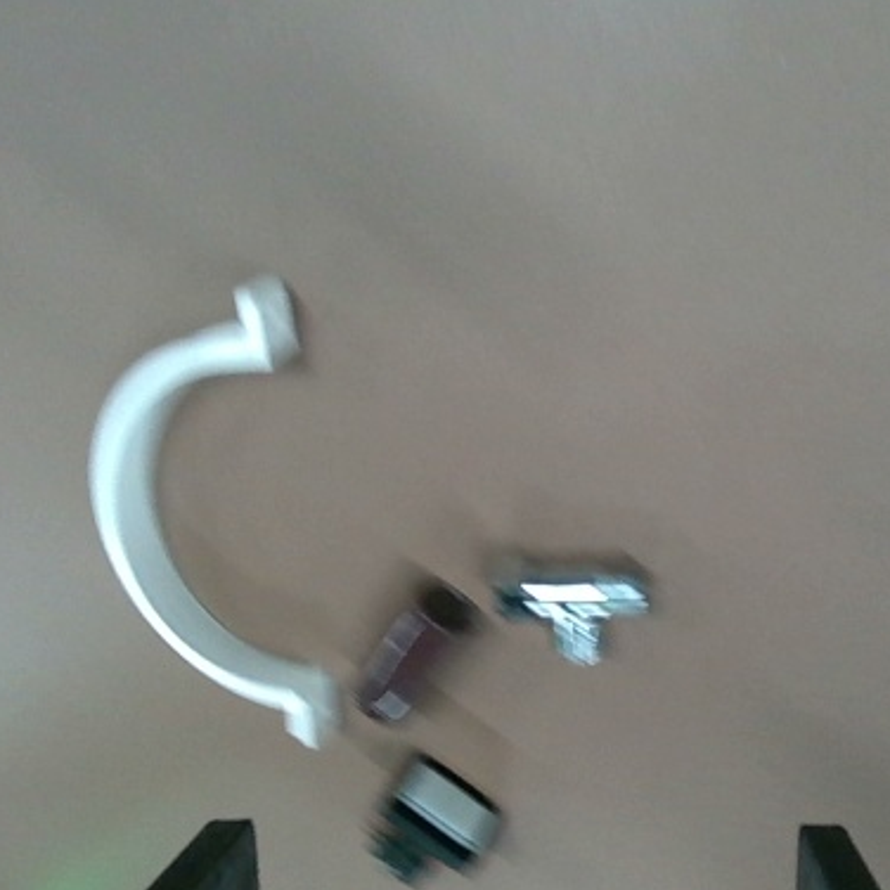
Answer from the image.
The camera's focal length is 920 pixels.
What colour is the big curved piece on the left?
The curved piece is white.
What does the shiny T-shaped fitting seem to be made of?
Shiny metal
Measure how far the white curved clamp @ (129,514) is from the gripper's fingertips.
approx 31.1 cm
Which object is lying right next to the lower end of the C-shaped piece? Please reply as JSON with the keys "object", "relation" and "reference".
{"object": "dark brownish cylinder", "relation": "next to", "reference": "lower end of the C-shaped piece"}
